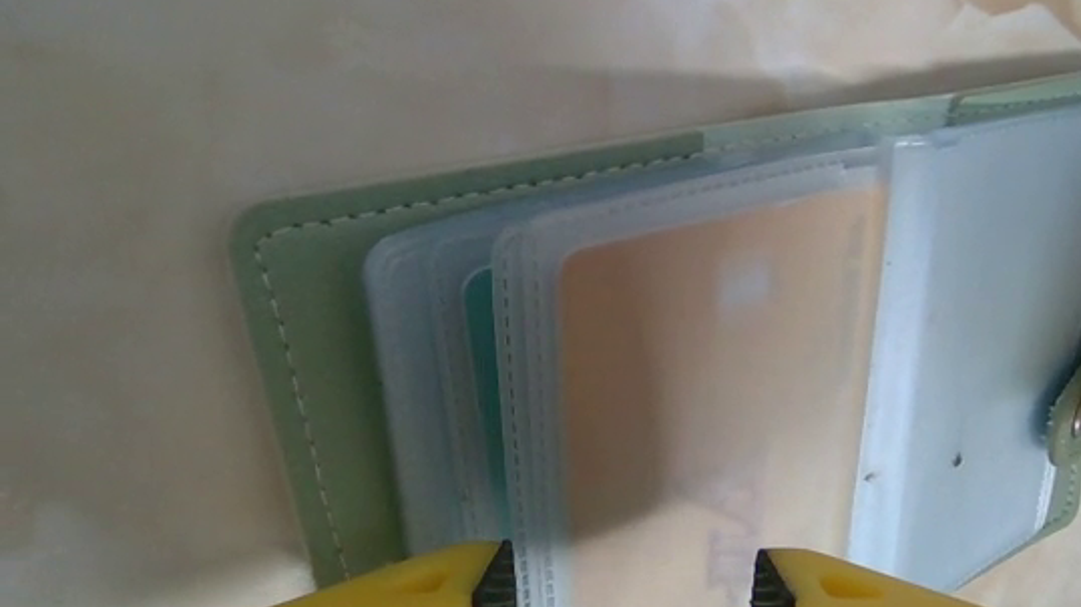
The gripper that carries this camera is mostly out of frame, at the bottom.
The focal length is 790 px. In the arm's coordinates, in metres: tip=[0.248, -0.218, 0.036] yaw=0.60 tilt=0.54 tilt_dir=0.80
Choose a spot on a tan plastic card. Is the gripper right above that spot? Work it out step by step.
Tan plastic card: at (714, 449)
Spot straight below the gripper: (588, 526)
Offset right in the image ~ 0.020 m
Offset up in the image ~ 0.006 m
Image right, in the arm's axes = (cos(yaw), sin(yaw)) = (cos(0.60), sin(0.60)) = (0.825, 0.565)
Image up, in the arm's axes = (-sin(yaw), cos(yaw)) = (-0.565, 0.825)
Move = offset right * image right + offset up * image up = 0.020 * (0.825, 0.565) + 0.006 * (-0.565, 0.825) = (0.013, 0.016) m
Goal = tip + move = (0.248, -0.218) + (0.013, 0.016) = (0.261, -0.202) m
Distance to move = sqrt(0.013**2 + 0.016**2) = 0.021 m
Lined up (within 0.02 m)? 0.021 >= 0.02, so no
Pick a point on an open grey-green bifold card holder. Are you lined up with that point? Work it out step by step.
Open grey-green bifold card holder: at (664, 388)
Spot straight below the gripper: (588, 526)
Offset right in the image ~ 0.011 m
Offset up in the image ~ 0.018 m
Image right, in the arm's axes = (cos(yaw), sin(yaw)) = (cos(0.60), sin(0.60)) = (0.825, 0.565)
Image up, in the arm's axes = (-sin(yaw), cos(yaw)) = (-0.565, 0.825)
Move = offset right * image right + offset up * image up = 0.011 * (0.825, 0.565) + 0.018 * (-0.565, 0.825) = (-0.001, 0.021) m
Goal = tip + move = (0.248, -0.218) + (-0.001, 0.021) = (0.247, -0.197) m
Distance to move = sqrt((-0.001)**2 + 0.021**2) = 0.021 m
Lined up (within 0.02 m)? 0.021 >= 0.02, so no
